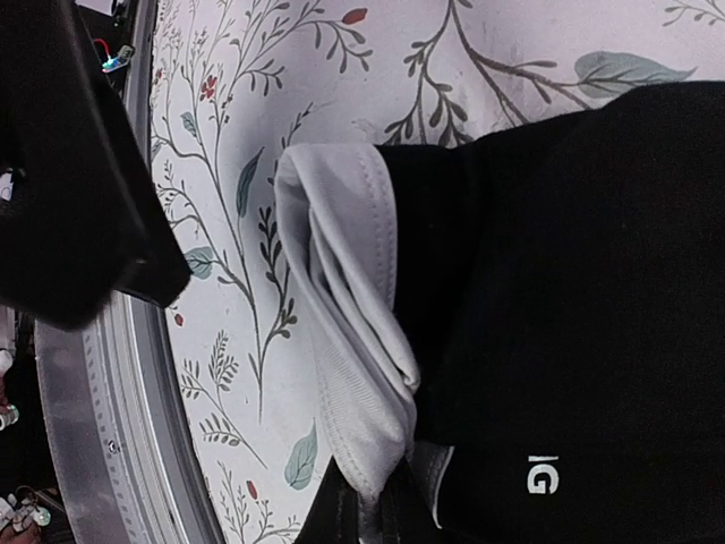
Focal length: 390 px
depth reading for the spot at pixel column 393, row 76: 0.111 metres
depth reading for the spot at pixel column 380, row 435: 0.075 metres
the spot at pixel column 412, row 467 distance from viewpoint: 0.089 metres
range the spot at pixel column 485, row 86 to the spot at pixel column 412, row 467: 0.103 metres
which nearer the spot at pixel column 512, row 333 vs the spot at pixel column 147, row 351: the spot at pixel column 512, row 333
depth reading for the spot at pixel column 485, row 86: 0.094 metres
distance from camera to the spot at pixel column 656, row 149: 0.060 metres
